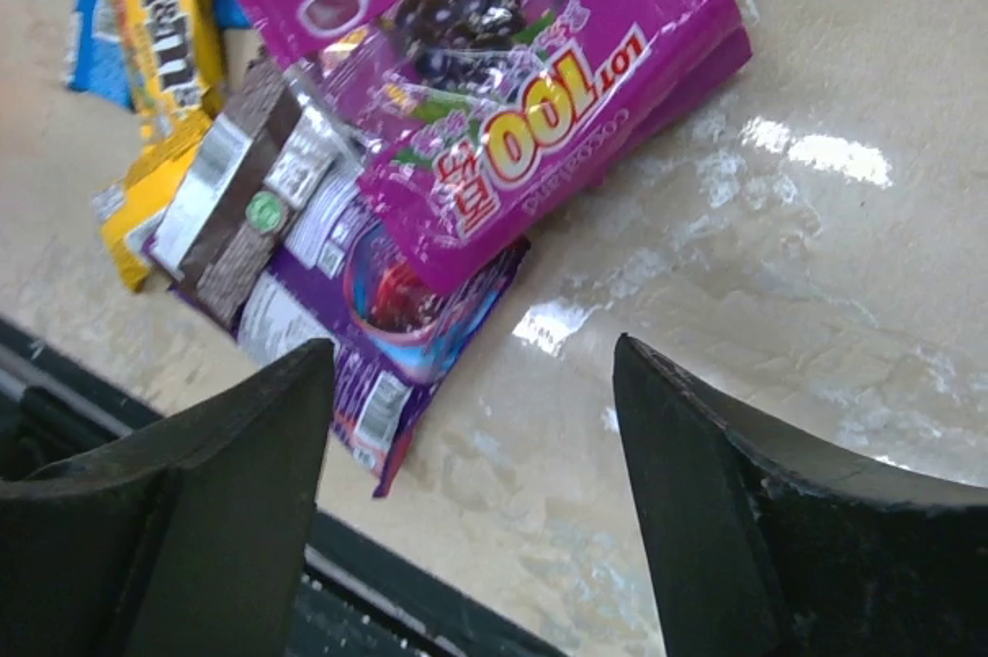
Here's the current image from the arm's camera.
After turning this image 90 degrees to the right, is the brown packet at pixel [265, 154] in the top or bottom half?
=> top
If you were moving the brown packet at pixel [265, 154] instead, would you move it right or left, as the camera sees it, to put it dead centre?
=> right
